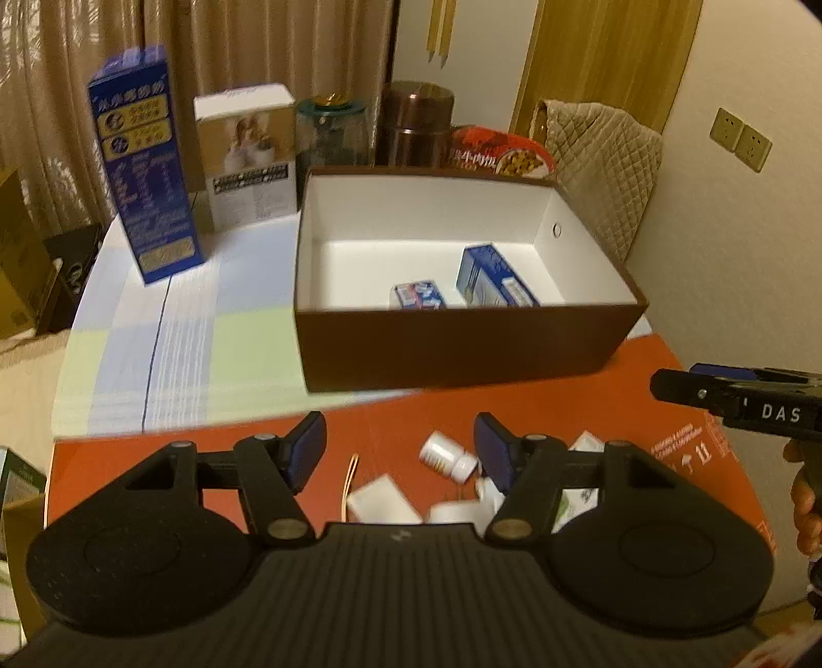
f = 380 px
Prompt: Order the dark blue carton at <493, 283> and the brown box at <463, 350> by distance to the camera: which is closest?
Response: That would be the brown box.

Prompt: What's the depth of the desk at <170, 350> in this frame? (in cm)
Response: Somewhere near 37.2 cm.

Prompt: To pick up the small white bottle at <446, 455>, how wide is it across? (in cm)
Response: It measures about 3.0 cm.

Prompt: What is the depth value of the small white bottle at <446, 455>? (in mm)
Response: 314 mm, roughly.

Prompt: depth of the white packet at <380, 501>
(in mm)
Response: 280 mm or so.

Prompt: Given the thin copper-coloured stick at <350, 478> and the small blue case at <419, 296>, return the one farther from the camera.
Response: The small blue case.

